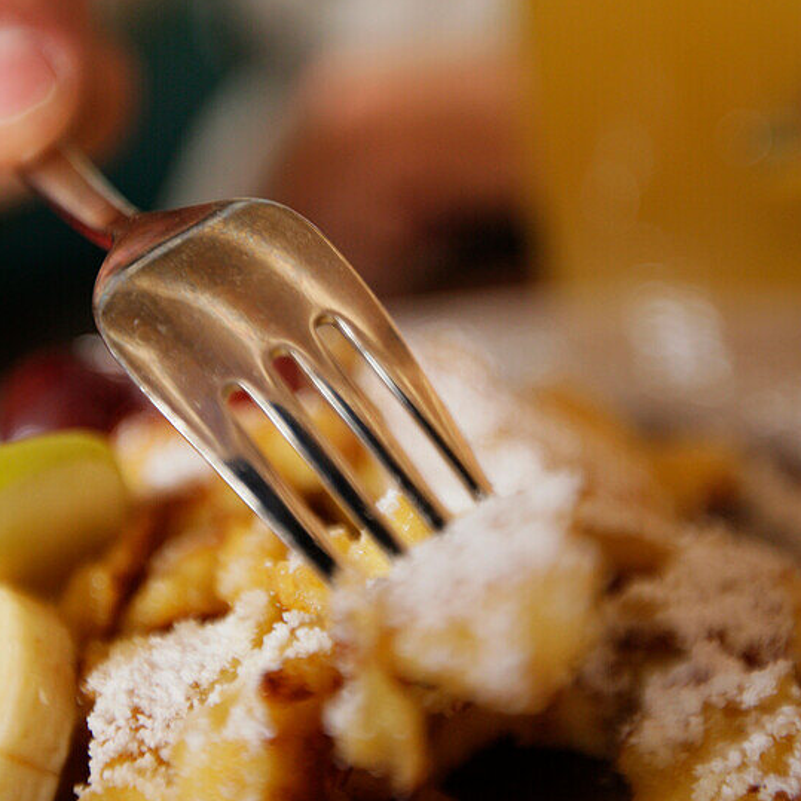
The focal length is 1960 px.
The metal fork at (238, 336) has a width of 2.5 cm.
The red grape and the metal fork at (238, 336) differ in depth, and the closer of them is the metal fork.
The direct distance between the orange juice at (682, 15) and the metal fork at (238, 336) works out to 22.3 cm.
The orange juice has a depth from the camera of 40.3 cm.
